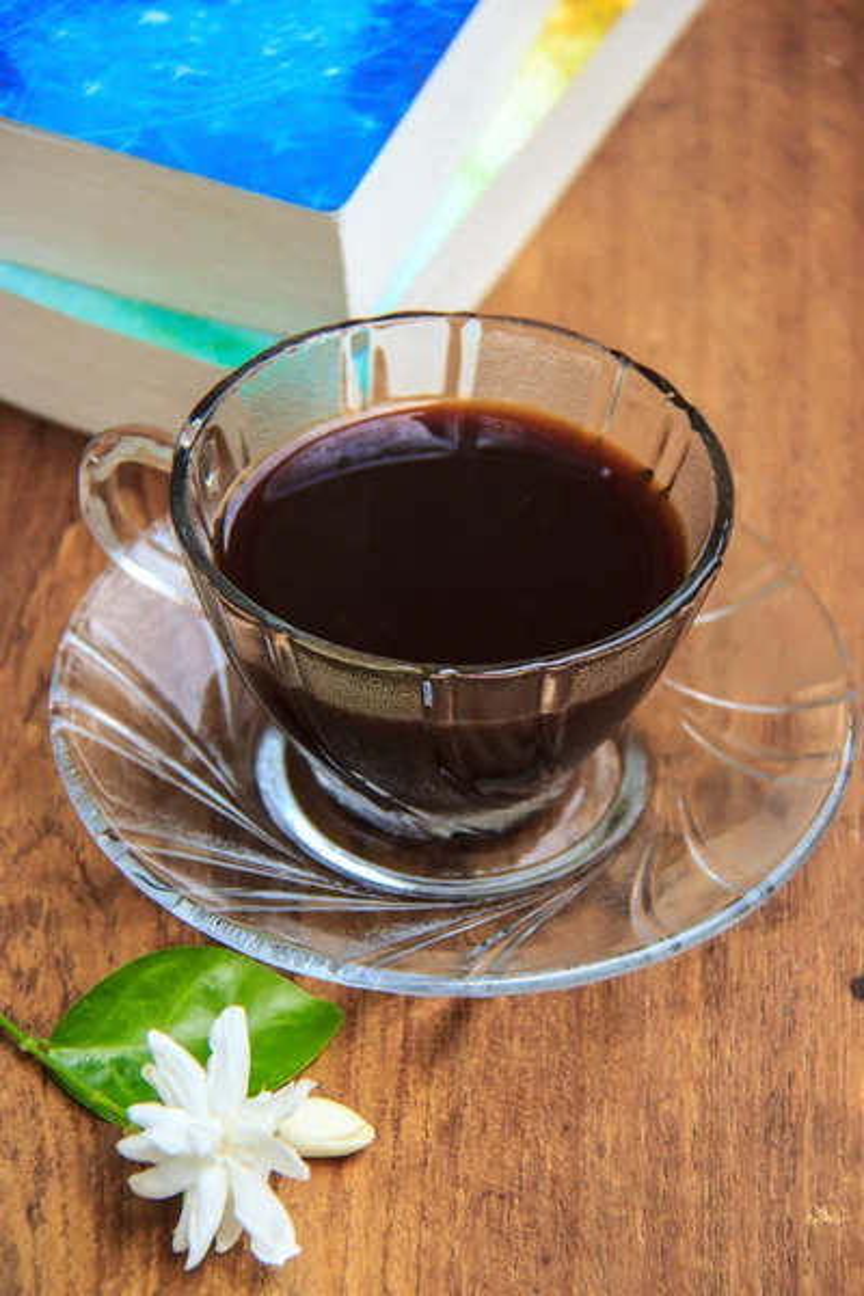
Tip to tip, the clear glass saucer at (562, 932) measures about 12.9 centimeters.
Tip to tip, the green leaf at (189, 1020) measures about 4.6 centimeters.
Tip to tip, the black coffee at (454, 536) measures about 7.7 centimeters.
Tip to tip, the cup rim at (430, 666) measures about 8.8 centimeters.
